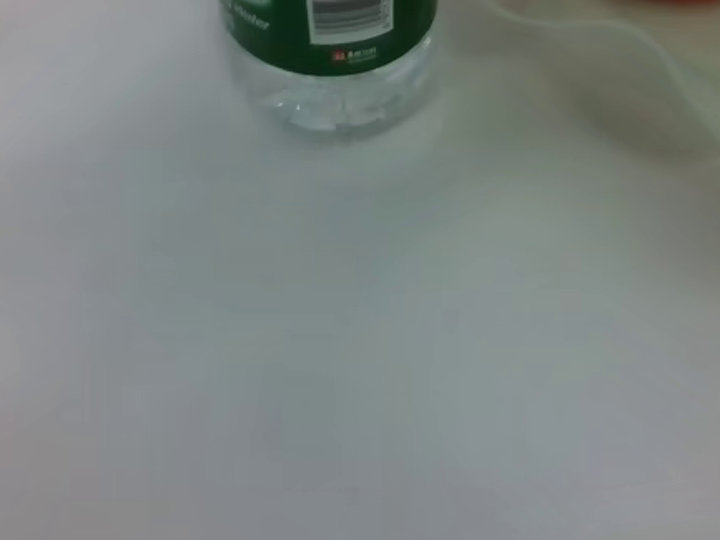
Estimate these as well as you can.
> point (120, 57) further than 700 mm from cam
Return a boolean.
false
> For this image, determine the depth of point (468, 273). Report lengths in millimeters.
The depth is 262 mm.
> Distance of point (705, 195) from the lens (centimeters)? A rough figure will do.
Depth: 27 cm.
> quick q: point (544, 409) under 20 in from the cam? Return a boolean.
true
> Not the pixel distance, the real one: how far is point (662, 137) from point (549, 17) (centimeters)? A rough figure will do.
Estimated: 5 cm.
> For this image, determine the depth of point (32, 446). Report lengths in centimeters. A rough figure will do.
Approximately 24 cm.
